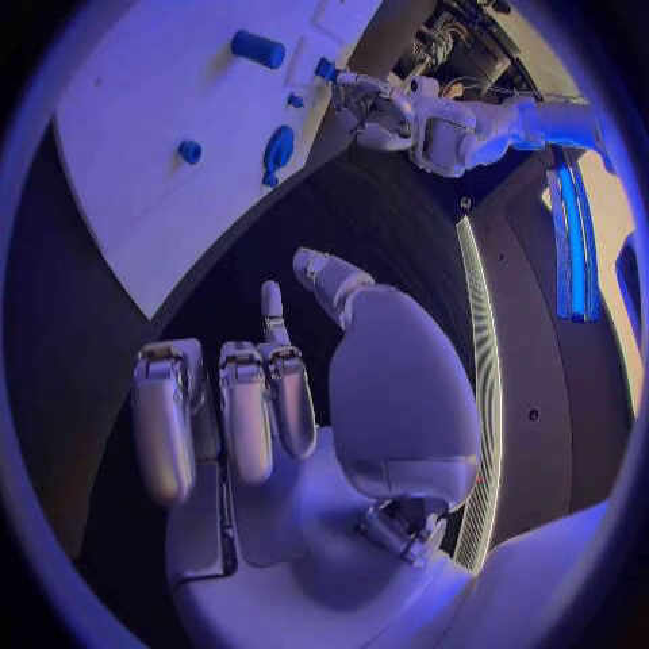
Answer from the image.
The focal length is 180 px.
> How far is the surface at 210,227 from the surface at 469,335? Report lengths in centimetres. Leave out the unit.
184.2
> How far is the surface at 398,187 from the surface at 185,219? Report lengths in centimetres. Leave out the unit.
189.2
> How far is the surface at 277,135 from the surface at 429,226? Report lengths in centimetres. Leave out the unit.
184.7
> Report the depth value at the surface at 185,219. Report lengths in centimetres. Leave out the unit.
13.9
